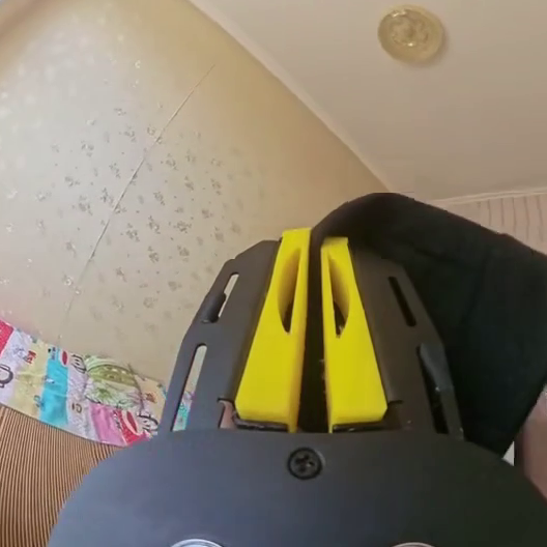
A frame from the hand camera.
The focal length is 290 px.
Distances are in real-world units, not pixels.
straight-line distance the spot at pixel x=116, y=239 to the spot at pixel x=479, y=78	294.6 centimeters
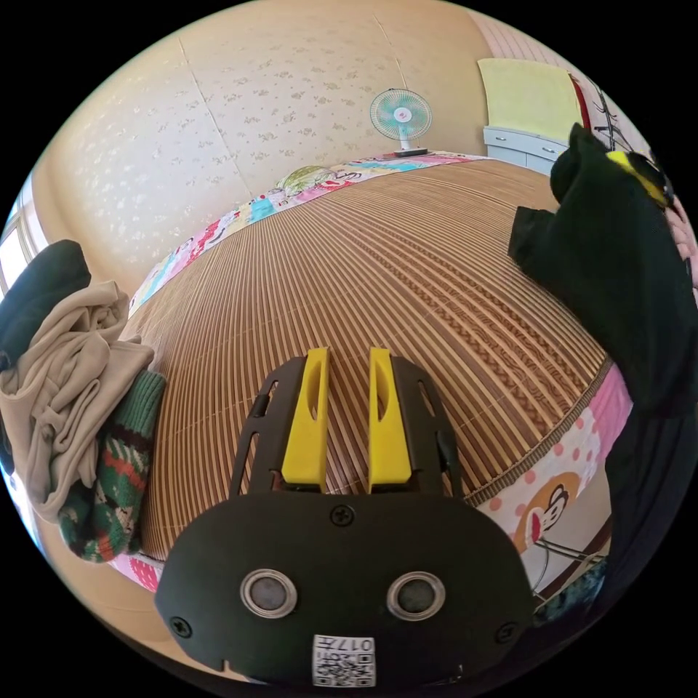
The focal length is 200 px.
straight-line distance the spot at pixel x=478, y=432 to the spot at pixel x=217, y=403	22.8 centimeters
